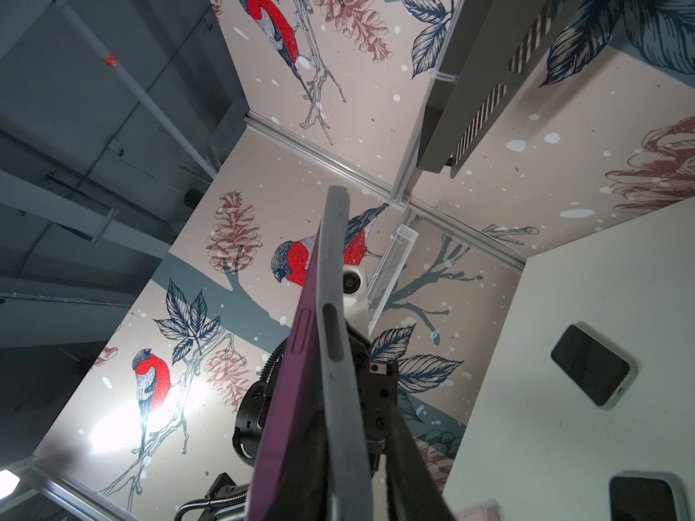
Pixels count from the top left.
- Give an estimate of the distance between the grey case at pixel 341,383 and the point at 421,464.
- 28 millimeters
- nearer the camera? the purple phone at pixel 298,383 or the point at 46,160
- the purple phone at pixel 298,383
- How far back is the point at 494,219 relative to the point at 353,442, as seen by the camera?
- 692 millimeters
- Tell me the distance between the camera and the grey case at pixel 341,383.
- 87 millimeters
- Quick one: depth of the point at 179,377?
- 815 millimeters
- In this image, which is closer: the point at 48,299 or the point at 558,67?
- the point at 558,67
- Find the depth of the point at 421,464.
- 71 millimeters
